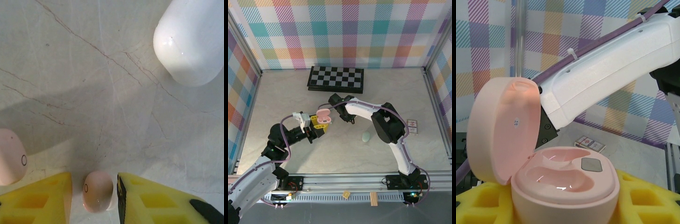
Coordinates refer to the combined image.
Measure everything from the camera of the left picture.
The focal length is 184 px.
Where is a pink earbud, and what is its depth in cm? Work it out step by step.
Pixel: (97, 191)
Edges: (82, 191), (113, 191)
Span in the image = 113 - 82 = 31 px
True span ≈ 1.6 cm
Distance = focal length * true span / span in the image = 184 * 1.6 / 31 = 9.5 cm
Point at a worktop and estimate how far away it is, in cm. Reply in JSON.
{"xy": [84, 70], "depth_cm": 8.1}
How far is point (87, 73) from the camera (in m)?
0.082
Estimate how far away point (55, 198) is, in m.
0.065
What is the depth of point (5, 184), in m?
0.067
